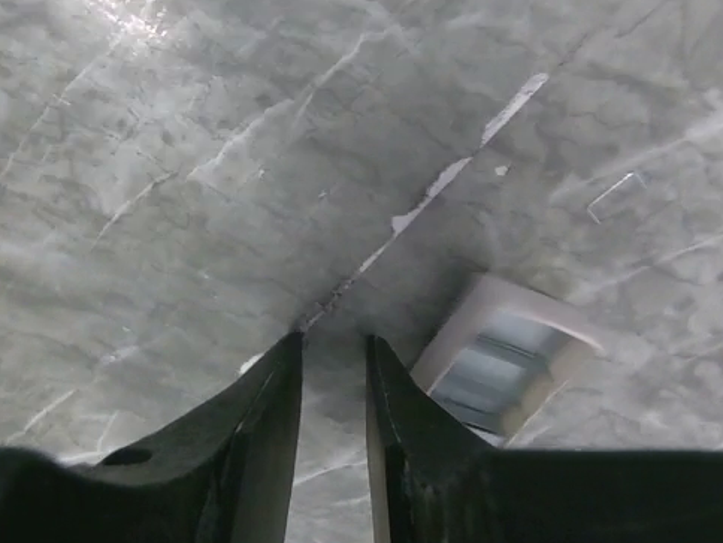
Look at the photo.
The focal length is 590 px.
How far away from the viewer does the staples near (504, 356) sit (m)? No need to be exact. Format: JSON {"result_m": 0.15}
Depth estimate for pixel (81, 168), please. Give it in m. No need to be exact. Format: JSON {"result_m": 0.12}
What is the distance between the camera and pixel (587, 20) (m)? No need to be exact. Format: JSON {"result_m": 0.11}
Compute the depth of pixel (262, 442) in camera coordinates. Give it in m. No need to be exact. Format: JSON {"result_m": 0.10}
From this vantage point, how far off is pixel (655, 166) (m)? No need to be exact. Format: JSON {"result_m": 0.13}
